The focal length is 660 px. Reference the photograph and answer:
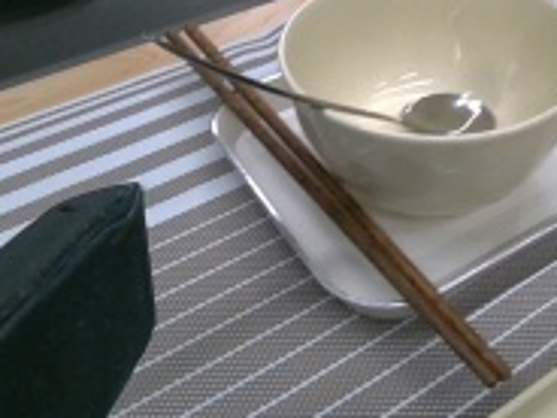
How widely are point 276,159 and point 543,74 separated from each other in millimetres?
119

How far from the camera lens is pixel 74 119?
0.358 meters

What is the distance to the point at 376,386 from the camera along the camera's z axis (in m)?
0.225

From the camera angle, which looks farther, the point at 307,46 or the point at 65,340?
the point at 307,46

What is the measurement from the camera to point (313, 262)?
24.9 cm

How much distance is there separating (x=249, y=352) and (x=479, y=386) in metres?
0.081

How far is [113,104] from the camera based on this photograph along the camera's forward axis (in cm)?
36.2

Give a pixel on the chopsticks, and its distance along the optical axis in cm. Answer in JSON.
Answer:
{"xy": [346, 210], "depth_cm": 25.1}

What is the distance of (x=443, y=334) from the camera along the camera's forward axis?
8.21 inches

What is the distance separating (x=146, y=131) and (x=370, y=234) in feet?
0.481

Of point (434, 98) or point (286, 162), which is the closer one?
point (286, 162)

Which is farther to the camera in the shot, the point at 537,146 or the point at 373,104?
the point at 373,104

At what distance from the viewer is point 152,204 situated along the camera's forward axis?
30.1cm

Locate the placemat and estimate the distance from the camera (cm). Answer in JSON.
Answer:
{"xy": [225, 368], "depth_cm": 23.8}

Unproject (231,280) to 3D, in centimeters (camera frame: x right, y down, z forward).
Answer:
(-1.7, 2.8, 26.5)

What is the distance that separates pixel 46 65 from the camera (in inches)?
60.56

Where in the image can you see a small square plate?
(543, 180)

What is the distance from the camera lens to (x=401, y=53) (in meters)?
0.299

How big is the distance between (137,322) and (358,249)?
0.581ft

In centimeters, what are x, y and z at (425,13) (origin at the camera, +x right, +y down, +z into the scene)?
(6.8, -9.0, 29.2)
